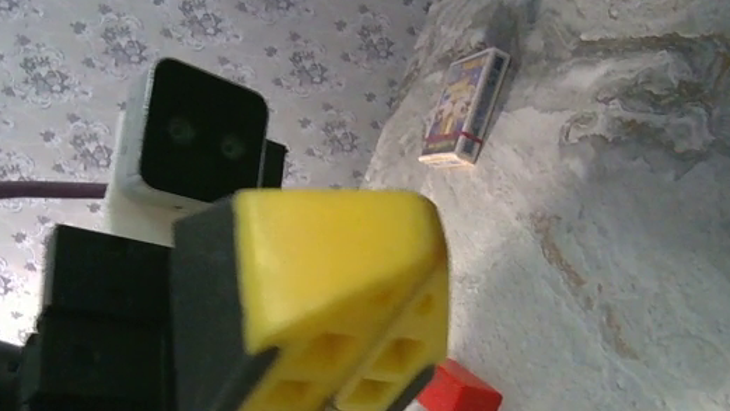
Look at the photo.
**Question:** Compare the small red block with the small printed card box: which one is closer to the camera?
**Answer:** the small red block

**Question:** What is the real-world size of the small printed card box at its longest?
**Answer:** 9 cm

